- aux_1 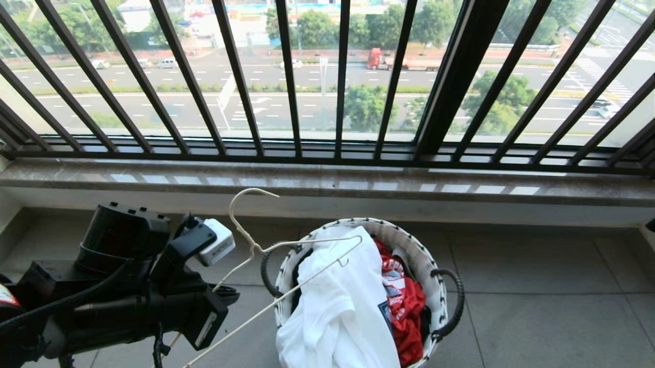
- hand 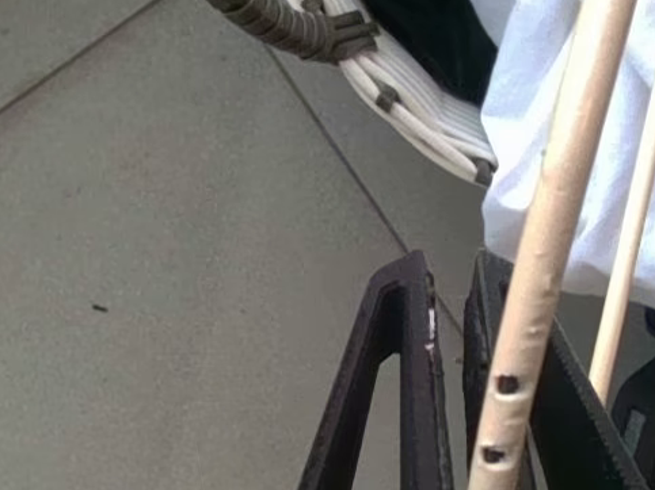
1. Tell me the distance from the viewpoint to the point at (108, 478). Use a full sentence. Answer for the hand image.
The point at (108, 478) sits 70.2 centimeters from the camera.
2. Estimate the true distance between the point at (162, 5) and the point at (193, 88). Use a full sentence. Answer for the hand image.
Between the point at (162, 5) and the point at (193, 88), the distance is 6.1 centimeters.
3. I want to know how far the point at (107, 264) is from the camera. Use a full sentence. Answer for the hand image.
The depth of the point at (107, 264) is 67.4 centimeters.
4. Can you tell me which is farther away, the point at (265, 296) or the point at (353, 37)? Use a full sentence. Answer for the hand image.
When the point at (265, 296) and the point at (353, 37) are compared by camera distance, the farther is the point at (265, 296).
